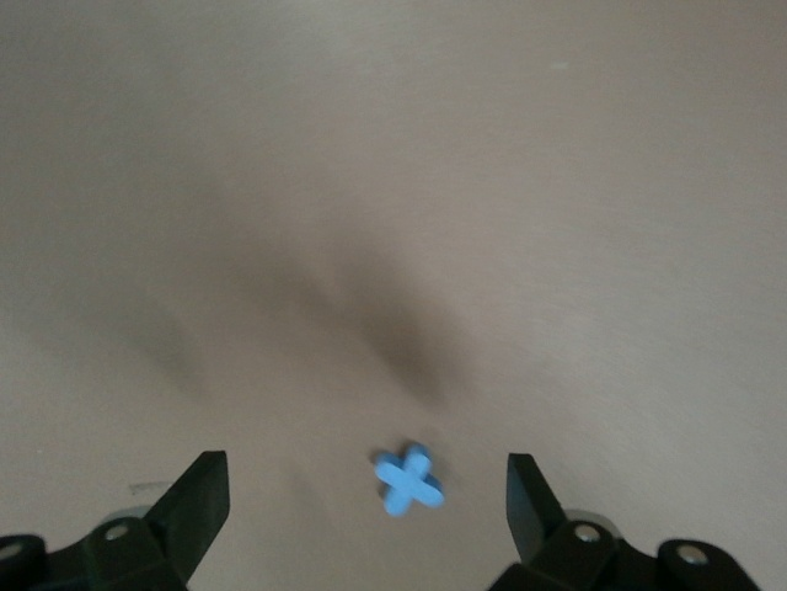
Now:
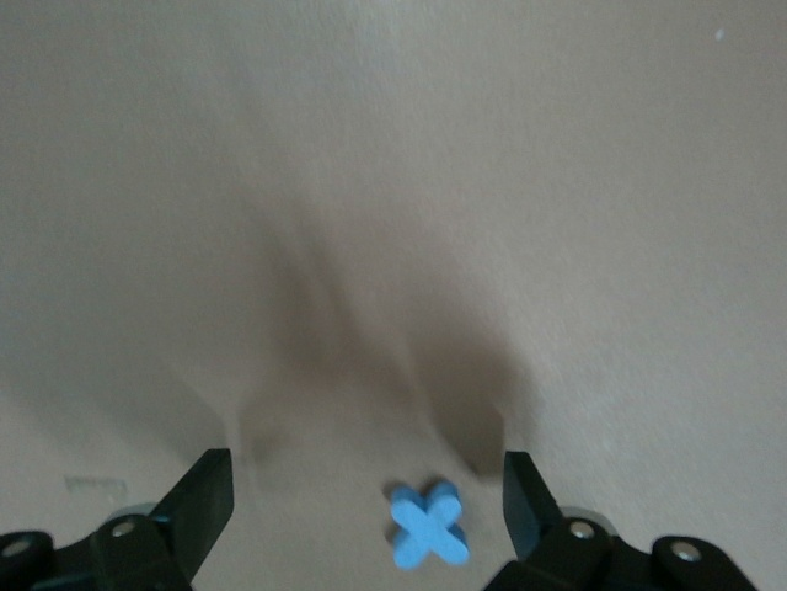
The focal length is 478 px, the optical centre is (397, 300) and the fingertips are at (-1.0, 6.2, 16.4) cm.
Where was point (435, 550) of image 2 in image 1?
[415, 497]
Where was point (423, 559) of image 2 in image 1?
[408, 505]
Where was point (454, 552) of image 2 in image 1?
[431, 497]
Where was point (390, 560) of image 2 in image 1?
[383, 510]
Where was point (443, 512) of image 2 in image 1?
[416, 467]
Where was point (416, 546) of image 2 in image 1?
[400, 496]
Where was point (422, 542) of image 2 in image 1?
[404, 492]
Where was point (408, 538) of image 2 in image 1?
[393, 491]
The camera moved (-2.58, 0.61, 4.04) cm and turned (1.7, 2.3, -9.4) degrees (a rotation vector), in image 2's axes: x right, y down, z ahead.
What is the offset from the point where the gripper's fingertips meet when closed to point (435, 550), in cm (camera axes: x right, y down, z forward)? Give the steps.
Match in image 1: (415, 497)
Lens distortion: small
Without the rotation = (415, 497) rotated by (-1.7, -2.3, 9.4) degrees = (362, 513)
Disparity in x = 362 − 435 = -73 px
Pixels from centre = 362 − 397 = -35 px
Depth = (focal length × move right − pixels from centre × move ahead) / disparity = (478 × (-2.58) − (-35) × 4.04) / (-73) = (-1233.24 − (-141.4)) / (-73) = -1091.84 / (-73) = 15.0 cm
Right of the camera = (x − centre x) × depth / focal length = (435 − 397) × 15.0 / 478 = 1.2 cm
Down from the camera = (y − centre y) × depth / focal length = (550 − 300) × 15.0 / 478 = 7.8 cm
From the fingertips = (right, down, depth) − fingertips = (1.2, 7.8, 15.0) − (-1.0, 6.2, 16.4) = (2.2, 1.6, -1.4) cm
Between the fingers? maybe
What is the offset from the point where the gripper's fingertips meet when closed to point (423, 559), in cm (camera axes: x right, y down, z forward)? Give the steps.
Match in image 1: (408, 505)
Lens distortion: small
Without the rotation = (408, 505) rotated by (-1.7, -2.3, 9.4) degrees = (354, 520)
Disparity in x = 354 − 423 = -69 px
Pixels from centre = 354 − 397 = -43 px
Depth = (focal length × move right − pixels from centre × move ahead) / disparity = (478 × (-2.58) − (-43) × 4.04) / (-69) = (-1233.24 − (-173.72)) / (-69) = -1059.52 / (-69) = 15.4 cm
Right of the camera = (x − centre x) × depth / focal length = (423 − 397) × 15.4 / 478 = 0.8 cm
Down from the camera = (y − centre y) × depth / focal length = (559 − 300) × 15.4 / 478 = 8.3 cm
From the fingertips = (right, down, depth) − fingertips = (0.8, 8.3, 15.4) − (-1.0, 6.2, 16.4) = (1.8, 2.1, -1.0) cm
Between the fingers? no
